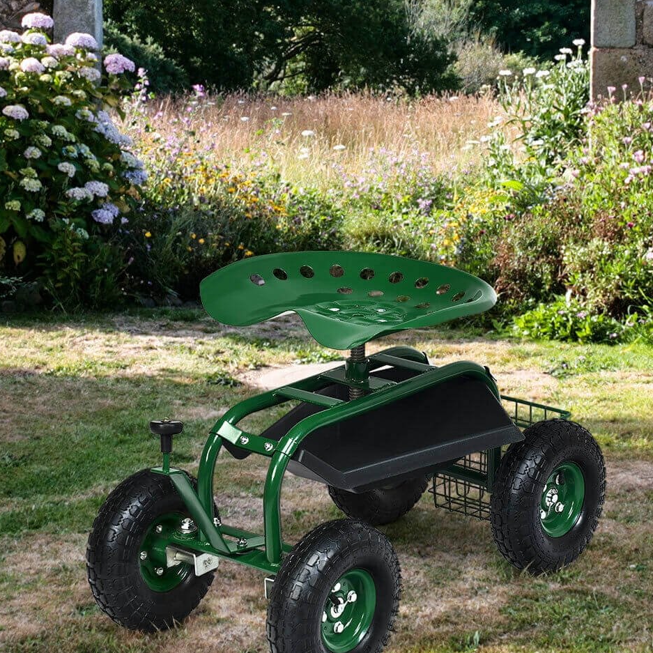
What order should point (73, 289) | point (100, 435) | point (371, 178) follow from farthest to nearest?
point (371, 178), point (73, 289), point (100, 435)

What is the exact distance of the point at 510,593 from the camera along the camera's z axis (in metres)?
3.16

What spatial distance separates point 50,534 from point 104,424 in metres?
1.16

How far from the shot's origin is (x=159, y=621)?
2.91 meters

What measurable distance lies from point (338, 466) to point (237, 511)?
4.05ft

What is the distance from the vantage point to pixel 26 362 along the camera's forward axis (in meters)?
5.66

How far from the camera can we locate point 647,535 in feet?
11.7

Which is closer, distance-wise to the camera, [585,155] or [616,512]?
[616,512]

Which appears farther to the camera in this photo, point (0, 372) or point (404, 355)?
point (0, 372)

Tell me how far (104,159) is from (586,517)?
448cm

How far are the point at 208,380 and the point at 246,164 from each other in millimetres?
3334

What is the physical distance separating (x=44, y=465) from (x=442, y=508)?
5.31ft

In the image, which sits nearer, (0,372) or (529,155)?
(0,372)

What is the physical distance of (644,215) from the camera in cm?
607

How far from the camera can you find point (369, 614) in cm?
269

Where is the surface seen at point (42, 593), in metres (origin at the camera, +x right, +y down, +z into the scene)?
(-0.85, 0.80, 3.18)

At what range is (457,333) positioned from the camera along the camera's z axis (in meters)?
6.44

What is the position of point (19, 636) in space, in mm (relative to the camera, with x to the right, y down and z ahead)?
(-842, 850, 2912)

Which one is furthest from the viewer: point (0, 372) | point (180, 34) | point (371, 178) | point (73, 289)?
point (180, 34)

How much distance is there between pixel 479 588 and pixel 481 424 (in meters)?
0.58

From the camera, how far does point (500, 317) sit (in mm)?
6564

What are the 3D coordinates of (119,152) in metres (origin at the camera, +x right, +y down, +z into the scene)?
(-1.33, -1.12, 6.89)

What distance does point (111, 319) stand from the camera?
21.7 ft
